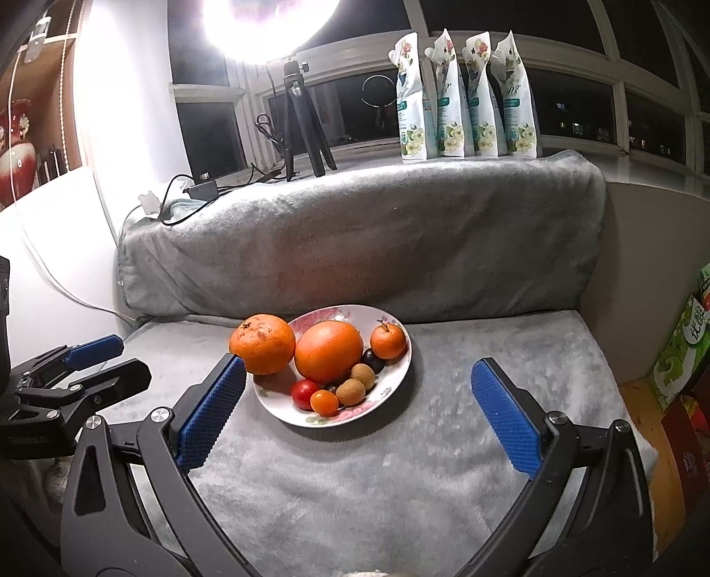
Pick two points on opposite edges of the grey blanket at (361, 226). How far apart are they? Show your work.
Physical size ≈ 16.9 cm
Edges: (358, 168), (367, 304)
Apparent size = √((367 - 358)² + (304 - 168)²) = 136 px
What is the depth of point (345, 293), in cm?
35.0
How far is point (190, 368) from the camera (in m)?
0.343
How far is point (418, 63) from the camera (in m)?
0.312
